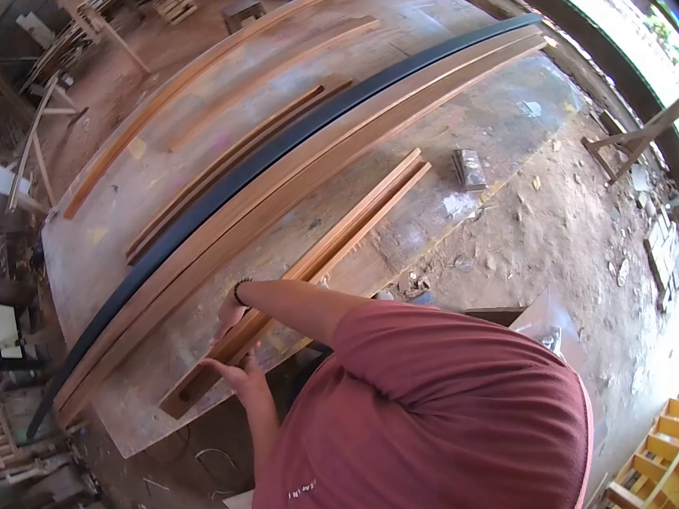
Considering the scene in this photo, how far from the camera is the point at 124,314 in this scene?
2.218 feet

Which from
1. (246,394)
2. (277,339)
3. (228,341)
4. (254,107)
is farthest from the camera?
(254,107)

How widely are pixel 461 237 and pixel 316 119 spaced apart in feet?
3.525

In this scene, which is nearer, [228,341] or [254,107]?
[228,341]

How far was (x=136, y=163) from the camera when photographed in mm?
813

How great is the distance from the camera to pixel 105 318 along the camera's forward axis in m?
0.671

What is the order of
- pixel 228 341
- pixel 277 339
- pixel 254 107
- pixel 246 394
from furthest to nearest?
pixel 254 107, pixel 277 339, pixel 228 341, pixel 246 394

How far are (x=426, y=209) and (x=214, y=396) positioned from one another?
75.5 centimetres

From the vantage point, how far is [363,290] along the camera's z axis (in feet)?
2.233

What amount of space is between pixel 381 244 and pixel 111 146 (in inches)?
43.41

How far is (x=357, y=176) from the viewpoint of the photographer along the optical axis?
725mm

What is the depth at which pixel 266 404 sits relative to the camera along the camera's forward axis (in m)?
0.491

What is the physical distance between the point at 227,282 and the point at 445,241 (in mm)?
1176

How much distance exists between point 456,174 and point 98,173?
1.292 m

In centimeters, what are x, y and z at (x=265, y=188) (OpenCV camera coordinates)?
(-19.2, -17.7, 71.5)

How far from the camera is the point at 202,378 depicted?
21.16 inches

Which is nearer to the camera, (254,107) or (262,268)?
(262,268)

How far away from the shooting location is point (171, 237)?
2.328 ft

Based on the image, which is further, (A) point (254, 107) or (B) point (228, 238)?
(A) point (254, 107)

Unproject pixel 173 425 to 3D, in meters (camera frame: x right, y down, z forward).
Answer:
(-0.501, 0.522, 0.638)

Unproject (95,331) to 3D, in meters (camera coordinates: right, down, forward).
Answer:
(-0.819, 0.255, 0.663)

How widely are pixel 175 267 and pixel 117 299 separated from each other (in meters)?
0.261

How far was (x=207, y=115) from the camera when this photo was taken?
32.05 inches
